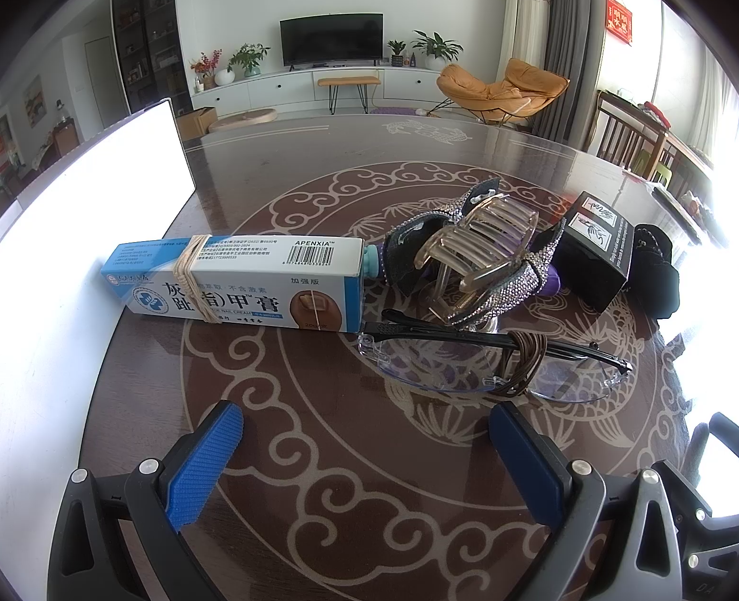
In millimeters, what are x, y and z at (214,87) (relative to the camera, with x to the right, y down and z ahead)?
(-1472, -2109, 2001)

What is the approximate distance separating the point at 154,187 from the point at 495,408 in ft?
0.929

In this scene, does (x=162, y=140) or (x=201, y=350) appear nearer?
(x=201, y=350)

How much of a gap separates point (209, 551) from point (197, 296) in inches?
4.71

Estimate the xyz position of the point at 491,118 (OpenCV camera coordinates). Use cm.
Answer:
(78.8, -119.0, 152.1)

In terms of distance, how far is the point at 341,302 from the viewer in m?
0.127

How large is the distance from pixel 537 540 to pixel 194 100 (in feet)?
11.369

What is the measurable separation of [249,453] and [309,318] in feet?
0.226

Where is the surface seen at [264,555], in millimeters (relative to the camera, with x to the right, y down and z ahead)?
(-42, 101, 78)

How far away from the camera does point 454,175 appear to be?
266 mm

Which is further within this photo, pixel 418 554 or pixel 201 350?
pixel 201 350

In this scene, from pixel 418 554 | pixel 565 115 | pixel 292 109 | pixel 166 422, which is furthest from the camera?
pixel 292 109

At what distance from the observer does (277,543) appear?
0.082m

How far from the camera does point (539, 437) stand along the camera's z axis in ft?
0.253

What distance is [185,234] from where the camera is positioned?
0.207 meters

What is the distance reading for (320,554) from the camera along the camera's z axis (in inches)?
3.19

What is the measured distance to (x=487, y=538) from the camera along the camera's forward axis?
0.273 feet

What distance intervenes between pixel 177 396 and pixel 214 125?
115.65 inches

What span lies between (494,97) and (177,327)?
2004 mm

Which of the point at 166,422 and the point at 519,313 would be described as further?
the point at 519,313

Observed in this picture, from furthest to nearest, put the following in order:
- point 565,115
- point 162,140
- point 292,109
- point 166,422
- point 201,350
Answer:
point 292,109 → point 565,115 → point 162,140 → point 201,350 → point 166,422

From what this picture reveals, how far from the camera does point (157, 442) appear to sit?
0.104 m

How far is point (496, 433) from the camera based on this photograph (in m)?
0.104
